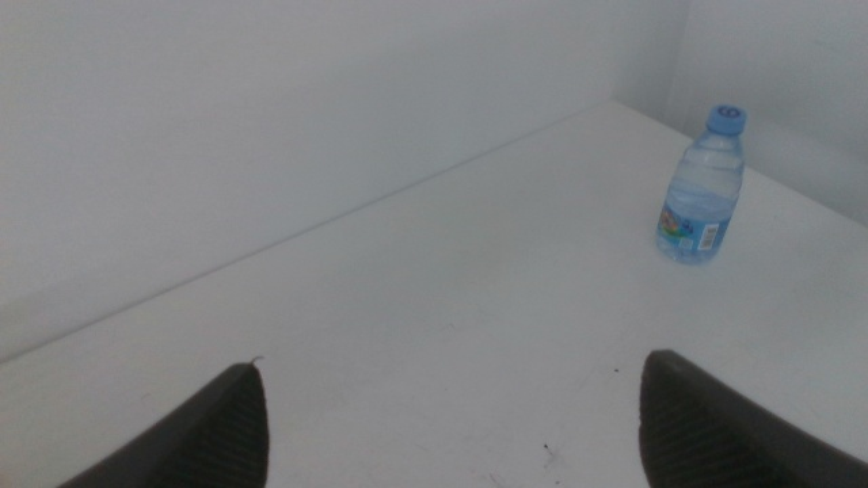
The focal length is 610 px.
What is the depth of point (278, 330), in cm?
60.1
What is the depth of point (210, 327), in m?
0.61
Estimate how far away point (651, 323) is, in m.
0.58
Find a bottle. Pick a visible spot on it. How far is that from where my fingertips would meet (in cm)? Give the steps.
Where the fingertips would meet: at (454, 404), depth ~ 11.9 cm
Bottle: at (703, 189), depth ~ 57.0 cm
Forward = object depth - fingertip depth = 57.0 - 11.9 = 45.1 cm
Right of the fingertips ~ 24.5 cm
Down from the fingertips ~ -8.2 cm
Straight-line distance = sqrt(forward**2 + right**2 + down**2) = sqrt(45.1**2 + 24.5**2 + (-8.2)**2) = 52.0 cm
